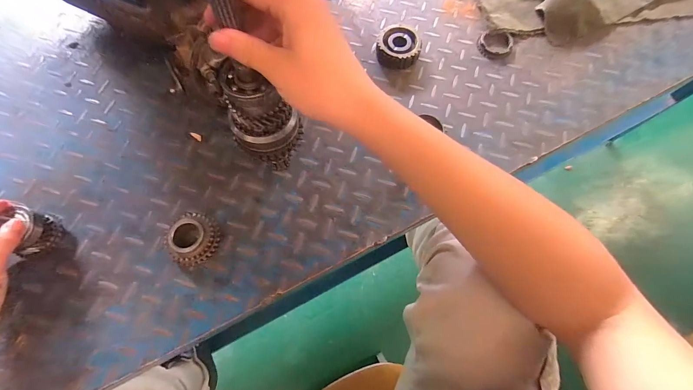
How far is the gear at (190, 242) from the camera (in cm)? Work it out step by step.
Endpoints: (166, 239), (220, 239)
True size ≈ 6.7 cm
Size in the image = 220 - 166 = 54 px
Focal length ≈ 300 px
Depth = focal length · true size / size in the image = 300 · 6.7 / 54 = 37.2 cm
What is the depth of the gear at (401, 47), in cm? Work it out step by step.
Endpoints: (375, 47), (421, 47)
True size ≈ 7.1 cm
Size in the image = 421 - 375 = 46 px
Depth = focal length · true size / size in the image = 300 · 7.1 / 46 = 46.3 cm
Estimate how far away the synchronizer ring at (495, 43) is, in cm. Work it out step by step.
Endpoints: (477, 44), (513, 44)
True size ≈ 5.7 cm
Size in the image = 513 - 477 = 36 px
Depth = focal length · true size / size in the image = 300 · 5.7 / 36 = 47.5 cm
